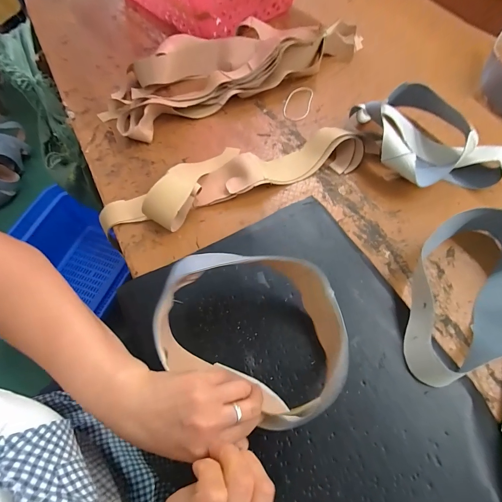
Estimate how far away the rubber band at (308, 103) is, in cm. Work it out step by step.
Endpoints: (298, 87), (298, 121)
True size ≈ 6.4 cm
Apparent size = 121 - 87 = 34 px
Focal length ≈ 280 px
Distance from the camera = focal length * true size / apparent size = 280 * 6.4 / 34 = 52.7 cm
